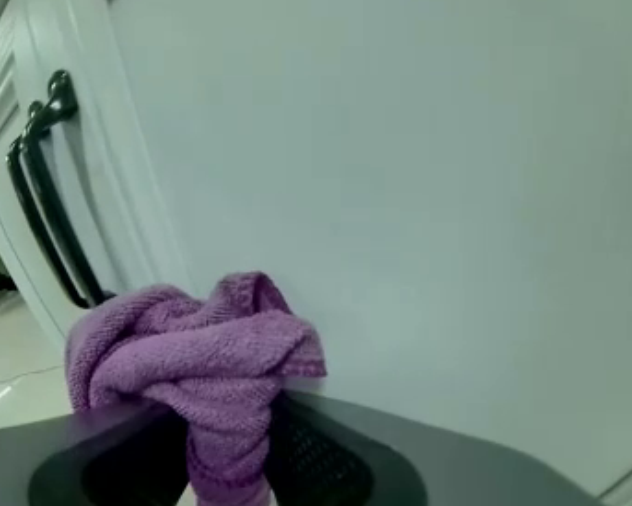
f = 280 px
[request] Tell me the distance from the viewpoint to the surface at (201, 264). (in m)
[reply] around 0.087 m
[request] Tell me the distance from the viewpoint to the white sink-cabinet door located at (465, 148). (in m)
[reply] around 0.052 m
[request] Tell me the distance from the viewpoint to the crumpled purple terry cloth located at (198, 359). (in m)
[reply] around 0.074 m
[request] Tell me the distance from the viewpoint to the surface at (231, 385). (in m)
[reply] around 0.078 m
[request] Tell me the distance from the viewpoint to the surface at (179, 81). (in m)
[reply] around 0.059 m
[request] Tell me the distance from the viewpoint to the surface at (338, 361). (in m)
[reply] around 0.089 m
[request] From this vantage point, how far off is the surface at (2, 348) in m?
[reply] around 0.720 m
